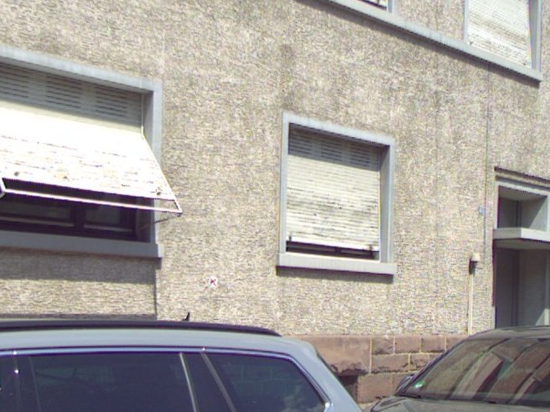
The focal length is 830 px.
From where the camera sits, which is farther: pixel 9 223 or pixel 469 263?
pixel 469 263

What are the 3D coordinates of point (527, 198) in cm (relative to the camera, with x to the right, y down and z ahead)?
(396, -7, 1373)

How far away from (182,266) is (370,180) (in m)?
3.25

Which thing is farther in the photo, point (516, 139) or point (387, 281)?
point (516, 139)

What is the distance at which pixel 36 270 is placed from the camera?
715 centimetres

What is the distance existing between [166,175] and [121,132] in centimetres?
60

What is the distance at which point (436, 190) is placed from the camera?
11339 mm

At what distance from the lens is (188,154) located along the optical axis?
843cm

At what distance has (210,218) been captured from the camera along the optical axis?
8553 millimetres

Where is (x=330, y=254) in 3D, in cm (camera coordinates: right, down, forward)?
(63, 55, 972)

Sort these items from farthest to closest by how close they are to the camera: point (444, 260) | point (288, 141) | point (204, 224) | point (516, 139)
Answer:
1. point (516, 139)
2. point (444, 260)
3. point (288, 141)
4. point (204, 224)

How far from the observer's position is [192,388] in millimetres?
2933

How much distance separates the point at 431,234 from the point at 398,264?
85cm

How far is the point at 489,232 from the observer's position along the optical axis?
12171 millimetres

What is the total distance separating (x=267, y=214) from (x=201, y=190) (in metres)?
0.96

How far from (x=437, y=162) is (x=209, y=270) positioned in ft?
13.6

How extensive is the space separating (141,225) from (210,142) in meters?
1.14

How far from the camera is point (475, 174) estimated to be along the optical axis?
11996 millimetres

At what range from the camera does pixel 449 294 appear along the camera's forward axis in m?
11.4

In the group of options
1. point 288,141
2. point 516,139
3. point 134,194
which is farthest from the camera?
point 516,139

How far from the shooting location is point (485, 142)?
12.2 metres

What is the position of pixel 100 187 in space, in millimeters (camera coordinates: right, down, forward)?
(-1521, -154, 7185)

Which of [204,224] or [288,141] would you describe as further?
[288,141]
